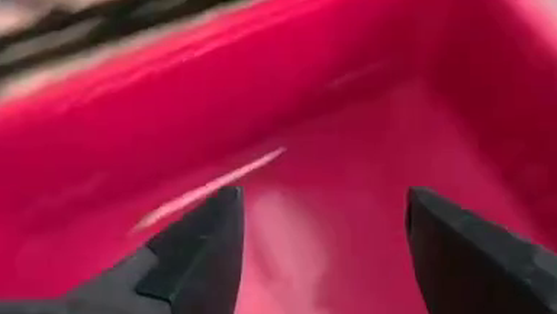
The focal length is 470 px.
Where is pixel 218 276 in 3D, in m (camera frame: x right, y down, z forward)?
(-0.010, 0.021, 0.083)

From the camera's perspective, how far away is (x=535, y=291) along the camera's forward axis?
0.061m

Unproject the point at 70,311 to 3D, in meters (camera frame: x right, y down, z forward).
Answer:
(-0.016, 0.012, 0.037)

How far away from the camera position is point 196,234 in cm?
8.0

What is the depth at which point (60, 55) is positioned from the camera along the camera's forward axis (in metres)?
0.647

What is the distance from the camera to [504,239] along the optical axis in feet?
0.250

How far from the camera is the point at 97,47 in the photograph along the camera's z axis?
65.0 centimetres

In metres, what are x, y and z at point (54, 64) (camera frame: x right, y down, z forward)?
(-0.312, -0.129, 0.646)

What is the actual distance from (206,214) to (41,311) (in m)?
0.051

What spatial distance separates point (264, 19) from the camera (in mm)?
385

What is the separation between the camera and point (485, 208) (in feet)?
1.605

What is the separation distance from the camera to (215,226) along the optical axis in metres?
0.083

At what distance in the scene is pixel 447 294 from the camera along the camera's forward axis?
8.8 centimetres
